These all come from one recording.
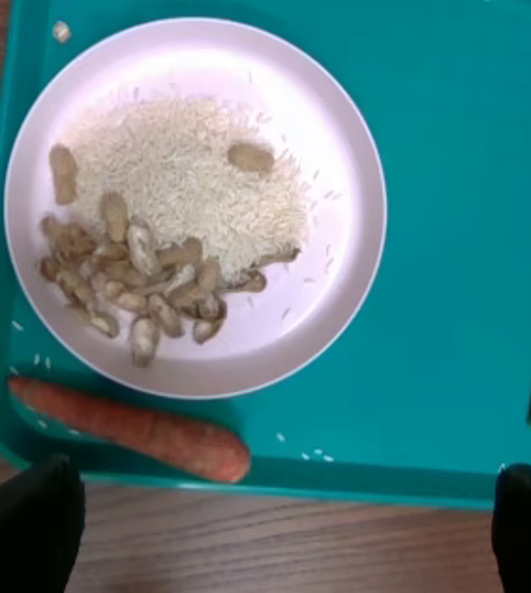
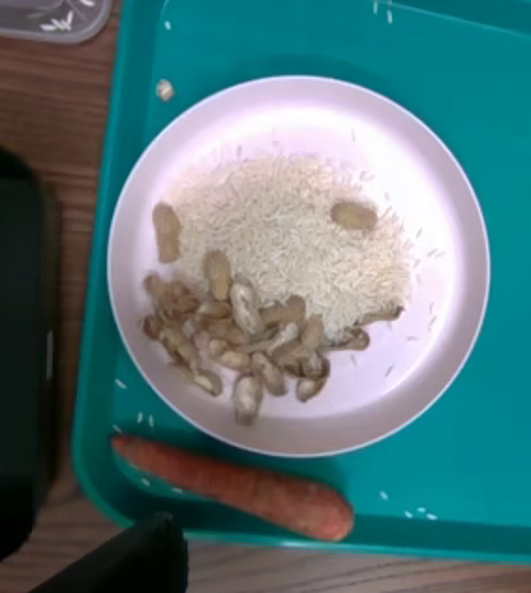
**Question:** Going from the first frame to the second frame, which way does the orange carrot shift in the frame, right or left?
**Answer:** right

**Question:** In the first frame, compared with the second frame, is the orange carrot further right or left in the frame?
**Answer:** left

